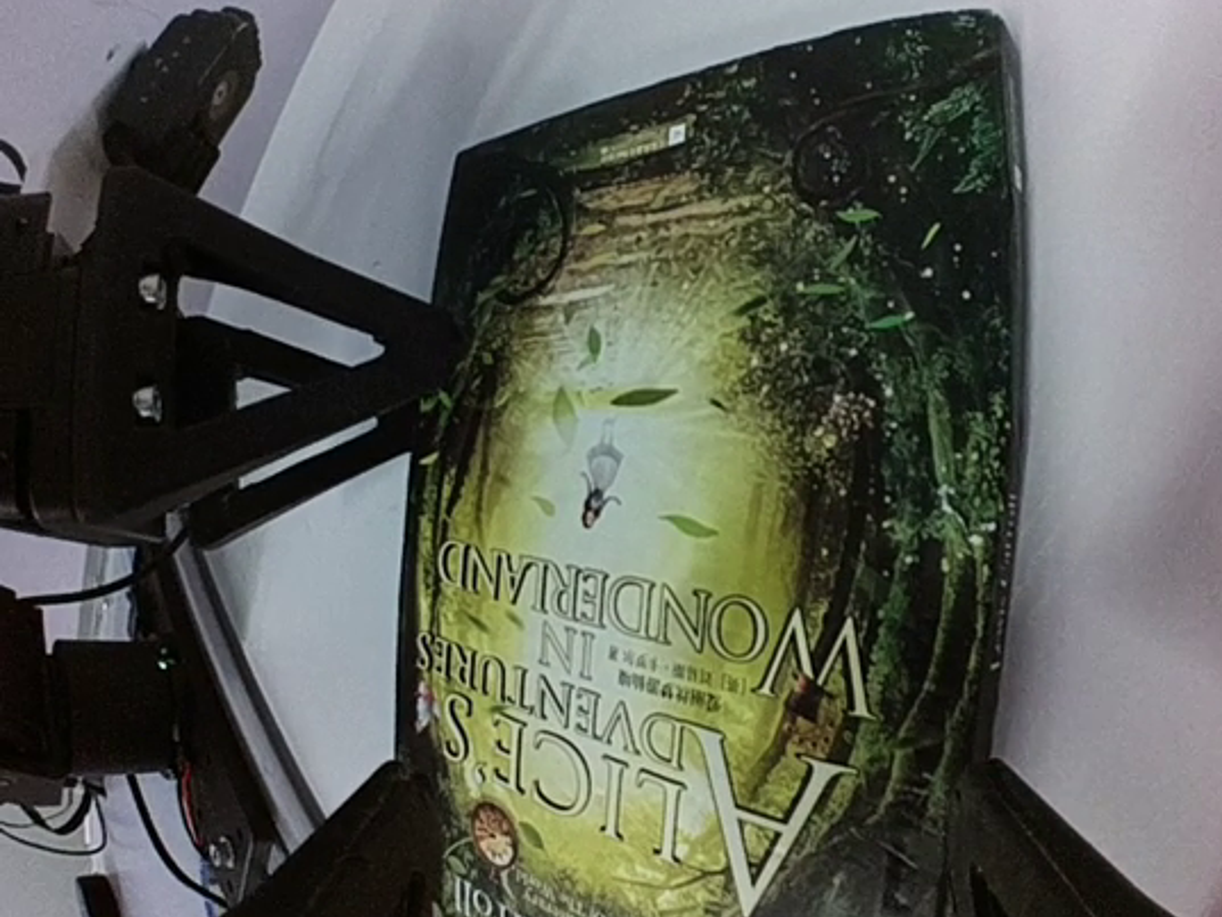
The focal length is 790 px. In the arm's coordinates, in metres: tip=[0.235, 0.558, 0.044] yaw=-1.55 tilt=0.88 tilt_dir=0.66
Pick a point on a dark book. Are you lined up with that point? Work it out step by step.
Dark book: at (715, 488)
Spot straight below the gripper: (836, 756)
Gap right in the picture ≈ -0.023 m
Gap up in the picture ≈ 0.046 m
Picture right, in the arm's axes = (cos(yaw), sin(yaw)) = (cos(-1.55), sin(-1.55)) = (0.021, -1.000)
Picture up, in the arm's axes = (-sin(yaw), cos(yaw)) = (1.000, 0.021)
Move = gap right × picture right + gap up × picture up = -0.023 × (0.021, -1.000) + 0.046 × (1.000, 0.021) = (0.046, 0.024) m
Target = tip + move = (0.235, 0.558) + (0.046, 0.024) = (0.281, 0.582) m
Length of the move = √(0.046² + 0.024²) = 0.052 m
Lined up (within 0.02 m)? 0.052 ≥ 0.02, so no
